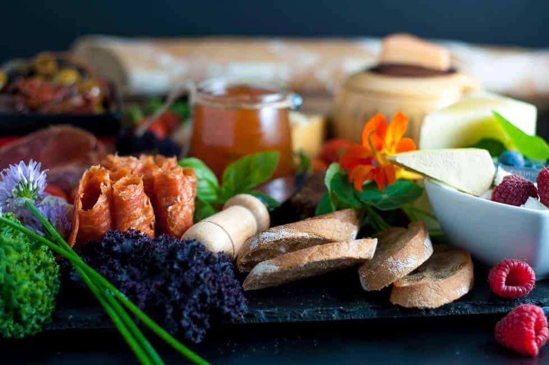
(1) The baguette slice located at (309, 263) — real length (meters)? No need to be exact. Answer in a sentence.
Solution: In real life, the baguette slice located at (309, 263) is about 0.08 m long.
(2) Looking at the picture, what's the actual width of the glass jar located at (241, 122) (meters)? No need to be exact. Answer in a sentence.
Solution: Measured across, the glass jar located at (241, 122) comes to 0.07 m.
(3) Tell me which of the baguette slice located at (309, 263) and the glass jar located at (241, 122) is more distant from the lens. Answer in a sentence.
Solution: Comparing the glass jar located at (241, 122) and the baguette slice located at (309, 263), the more distant object is the glass jar.
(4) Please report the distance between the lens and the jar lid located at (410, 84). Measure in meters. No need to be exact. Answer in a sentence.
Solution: The jar lid located at (410, 84) is at a depth of 0.70 m.
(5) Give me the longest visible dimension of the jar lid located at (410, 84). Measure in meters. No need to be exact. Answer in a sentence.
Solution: The longest measurement of the jar lid located at (410, 84) is around 0.10 m.
